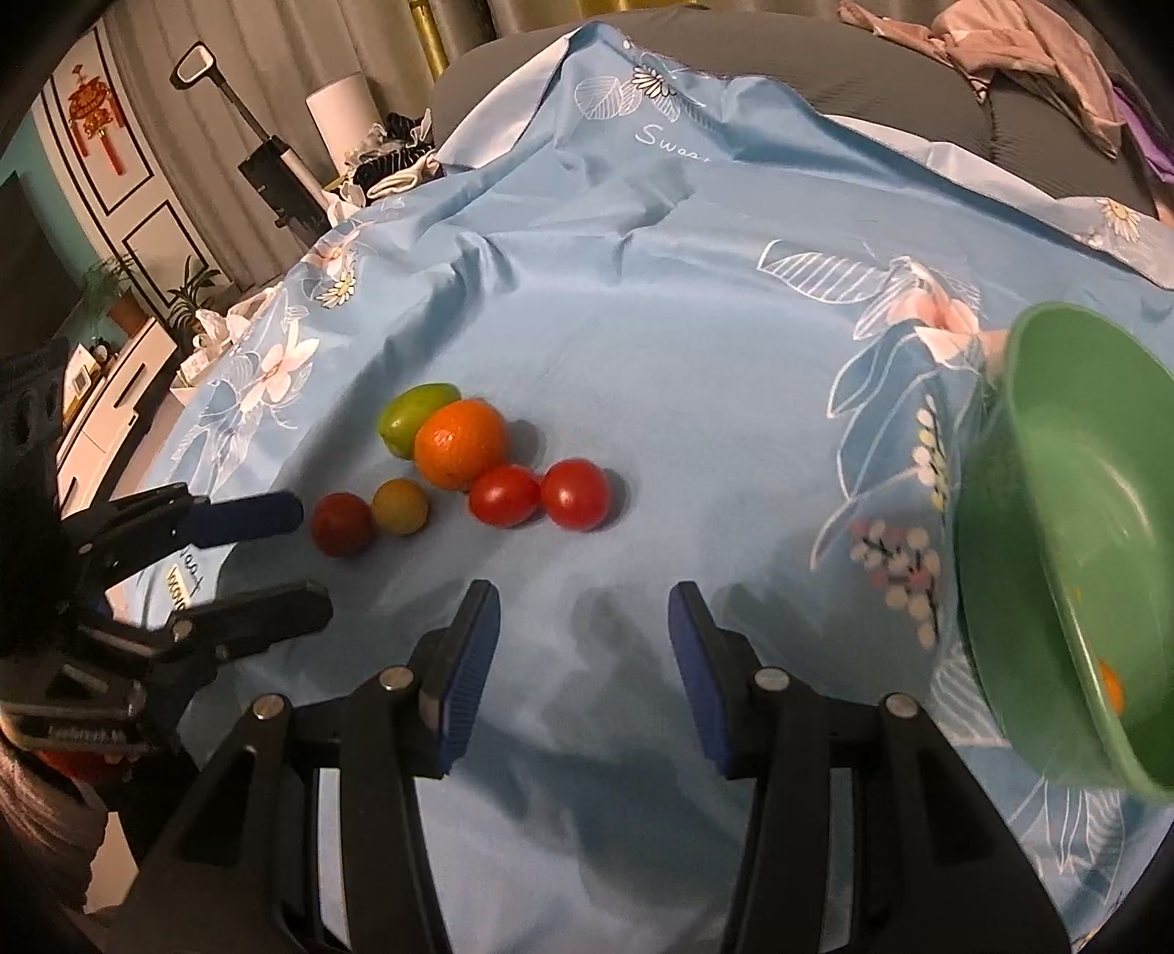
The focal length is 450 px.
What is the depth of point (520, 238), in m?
0.275
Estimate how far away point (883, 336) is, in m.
0.184
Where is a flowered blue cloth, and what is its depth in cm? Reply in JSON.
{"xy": [695, 286], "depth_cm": 24.0}
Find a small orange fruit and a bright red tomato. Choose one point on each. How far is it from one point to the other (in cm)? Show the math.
Small orange fruit: pixel (462, 442), depth ≈ 17.5 cm
Bright red tomato: pixel (340, 525), depth ≈ 18.0 cm
Difference in the image plane ≈ 7.1 cm
Depth difference = 18.0 - 17.5 = 0.5 cm
Total distance = √(difference in the image plane² + depth difference²) = √(7.1² + 0.5²) = 7.1 cm
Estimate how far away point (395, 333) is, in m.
0.239
